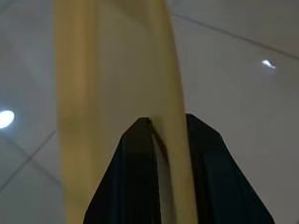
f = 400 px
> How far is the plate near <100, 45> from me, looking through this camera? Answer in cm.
16.5 centimetres from the camera.
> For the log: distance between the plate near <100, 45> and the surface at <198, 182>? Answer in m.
That's roughly 0.102 metres.
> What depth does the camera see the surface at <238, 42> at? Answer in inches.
Roughly 39.8 inches from the viewpoint.
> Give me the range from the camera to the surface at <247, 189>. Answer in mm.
The surface at <247, 189> sits about 77 millimetres away.
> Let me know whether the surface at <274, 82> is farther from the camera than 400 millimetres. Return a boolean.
true
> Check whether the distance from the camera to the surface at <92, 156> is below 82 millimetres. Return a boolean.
false
